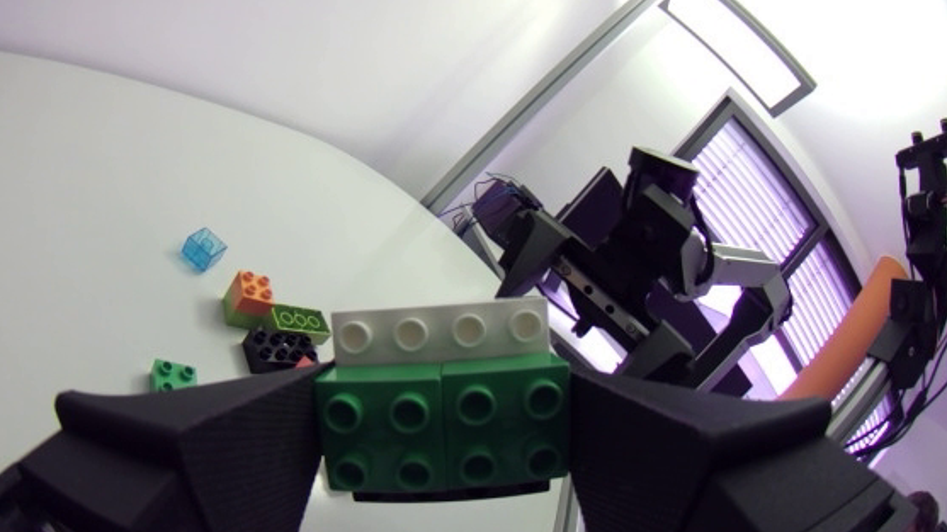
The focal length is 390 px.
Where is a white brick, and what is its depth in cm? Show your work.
Pixel: (442, 332)
Opposite edges: (335, 341), (547, 325)
Span in pixels = sqrt((547 - 335)^2 + (341 - 325)^2) = 213 px
True span: about 6.4 cm
Depth = focal length * true span / span in pixels = 390 * 6.4 / 213 = 11.7 cm
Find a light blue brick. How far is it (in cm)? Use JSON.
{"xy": [204, 247], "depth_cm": 30.8}
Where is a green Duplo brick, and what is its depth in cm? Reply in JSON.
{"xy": [434, 434], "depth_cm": 9.5}
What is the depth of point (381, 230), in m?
0.739
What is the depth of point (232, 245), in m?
0.372
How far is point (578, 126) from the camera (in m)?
2.163
